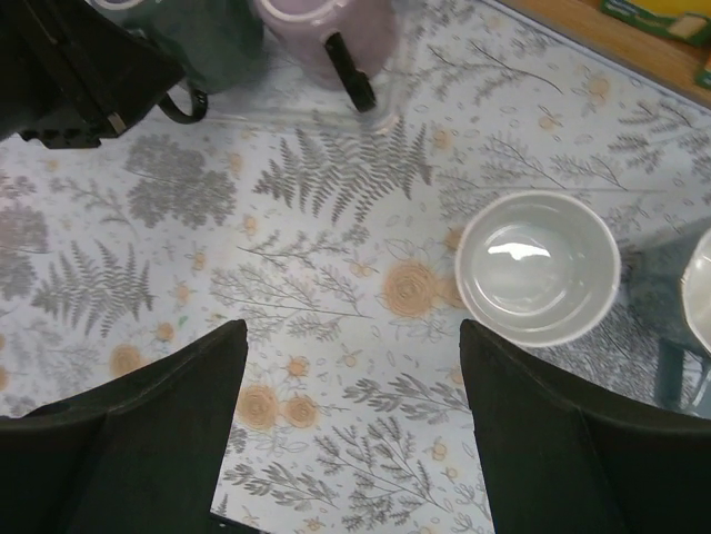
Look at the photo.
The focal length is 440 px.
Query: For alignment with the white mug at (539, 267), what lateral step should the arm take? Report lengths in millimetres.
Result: 137 millimetres to the right
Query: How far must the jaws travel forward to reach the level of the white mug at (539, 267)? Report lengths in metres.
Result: 0.130 metres
